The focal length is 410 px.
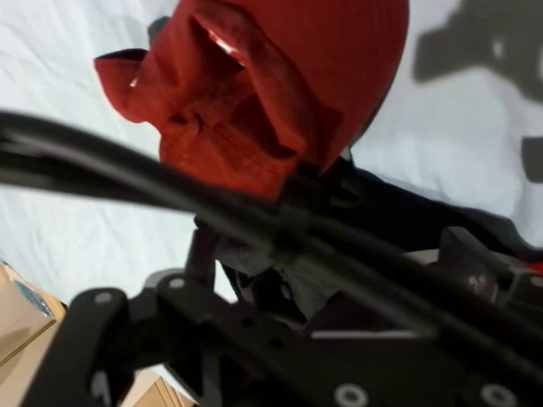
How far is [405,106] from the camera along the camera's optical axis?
0.242 meters

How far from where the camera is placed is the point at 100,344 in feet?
0.294

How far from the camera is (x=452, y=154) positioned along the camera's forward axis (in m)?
0.241

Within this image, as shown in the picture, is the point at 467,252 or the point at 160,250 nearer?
the point at 467,252

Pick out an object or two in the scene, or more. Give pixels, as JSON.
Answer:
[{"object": "black cable", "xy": [113, 173]}]

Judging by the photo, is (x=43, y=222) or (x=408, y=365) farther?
(x=43, y=222)

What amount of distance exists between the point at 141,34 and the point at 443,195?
265mm

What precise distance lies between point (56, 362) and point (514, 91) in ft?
0.721

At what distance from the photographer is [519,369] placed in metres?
0.078

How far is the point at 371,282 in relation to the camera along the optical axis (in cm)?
10.0

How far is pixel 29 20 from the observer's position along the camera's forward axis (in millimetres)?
419

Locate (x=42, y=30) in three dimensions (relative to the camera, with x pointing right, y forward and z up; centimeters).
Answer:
(-23.6, 41.6, 17.8)

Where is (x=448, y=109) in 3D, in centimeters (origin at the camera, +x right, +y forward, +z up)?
(9.5, 22.9, 5.1)

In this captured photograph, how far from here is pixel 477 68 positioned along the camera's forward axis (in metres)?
0.210

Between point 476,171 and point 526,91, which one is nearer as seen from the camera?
point 526,91

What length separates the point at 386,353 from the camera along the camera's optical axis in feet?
0.305

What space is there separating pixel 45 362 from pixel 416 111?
0.219 m

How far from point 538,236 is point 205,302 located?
21.0 cm
